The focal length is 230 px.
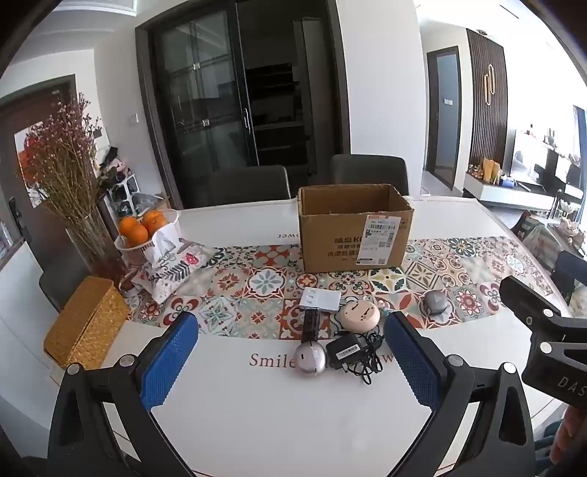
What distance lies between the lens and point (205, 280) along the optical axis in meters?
0.54

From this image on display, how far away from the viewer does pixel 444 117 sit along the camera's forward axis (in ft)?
8.69

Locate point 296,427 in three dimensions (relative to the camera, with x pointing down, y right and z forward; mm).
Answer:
(261, 9, 256)

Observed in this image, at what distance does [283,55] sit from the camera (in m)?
1.64

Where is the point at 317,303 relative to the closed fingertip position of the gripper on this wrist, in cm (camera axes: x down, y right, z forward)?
(6.9, 5.1, 29.7)

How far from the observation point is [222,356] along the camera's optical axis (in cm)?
36.7

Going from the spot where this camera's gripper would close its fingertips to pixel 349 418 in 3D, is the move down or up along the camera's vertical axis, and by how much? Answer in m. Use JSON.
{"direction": "down", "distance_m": 0.214}

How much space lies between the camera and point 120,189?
1537 millimetres

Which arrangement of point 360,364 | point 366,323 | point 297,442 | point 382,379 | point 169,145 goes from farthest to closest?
1. point 169,145
2. point 366,323
3. point 360,364
4. point 382,379
5. point 297,442

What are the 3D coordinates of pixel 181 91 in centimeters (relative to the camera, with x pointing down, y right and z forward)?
(-128.0, -89.0, 133.4)

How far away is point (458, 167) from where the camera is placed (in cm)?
228.8

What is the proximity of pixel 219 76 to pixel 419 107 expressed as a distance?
1.50m

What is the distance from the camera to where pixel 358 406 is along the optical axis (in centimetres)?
27.0

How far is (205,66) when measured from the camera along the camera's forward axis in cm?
121.4

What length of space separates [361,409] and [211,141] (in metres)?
1.92

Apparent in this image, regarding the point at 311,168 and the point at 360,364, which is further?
the point at 311,168

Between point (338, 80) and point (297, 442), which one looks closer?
point (297, 442)

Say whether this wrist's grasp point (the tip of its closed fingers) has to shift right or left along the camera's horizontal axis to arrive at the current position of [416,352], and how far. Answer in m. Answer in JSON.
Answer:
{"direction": "right", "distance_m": 0.051}

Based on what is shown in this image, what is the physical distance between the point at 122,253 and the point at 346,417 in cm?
76.6

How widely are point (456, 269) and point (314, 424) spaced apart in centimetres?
48.1

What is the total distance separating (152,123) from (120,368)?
79.83 inches

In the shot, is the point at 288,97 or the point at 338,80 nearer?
the point at 338,80

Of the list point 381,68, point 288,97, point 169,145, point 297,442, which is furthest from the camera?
point 288,97

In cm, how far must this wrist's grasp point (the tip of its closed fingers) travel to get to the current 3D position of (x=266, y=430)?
26.7

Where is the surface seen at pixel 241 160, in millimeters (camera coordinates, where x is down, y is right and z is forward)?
(-726, -401, 1720)

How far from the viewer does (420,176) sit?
1538 millimetres

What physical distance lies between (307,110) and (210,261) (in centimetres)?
153.5
